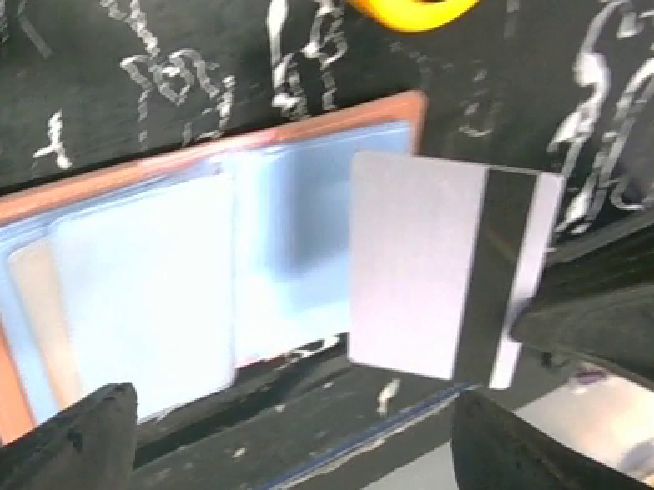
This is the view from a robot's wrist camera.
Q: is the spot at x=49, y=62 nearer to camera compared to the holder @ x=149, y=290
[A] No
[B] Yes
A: [B]
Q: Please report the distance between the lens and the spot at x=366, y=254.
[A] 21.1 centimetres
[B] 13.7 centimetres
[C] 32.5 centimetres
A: [A]
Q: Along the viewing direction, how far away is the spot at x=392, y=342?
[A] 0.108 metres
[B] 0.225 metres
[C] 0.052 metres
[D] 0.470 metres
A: [B]
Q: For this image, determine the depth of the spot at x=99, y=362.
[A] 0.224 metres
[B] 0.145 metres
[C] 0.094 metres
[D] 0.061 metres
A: [A]
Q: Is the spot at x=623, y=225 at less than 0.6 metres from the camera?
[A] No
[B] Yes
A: [B]
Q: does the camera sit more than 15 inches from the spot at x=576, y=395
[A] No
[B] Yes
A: [B]
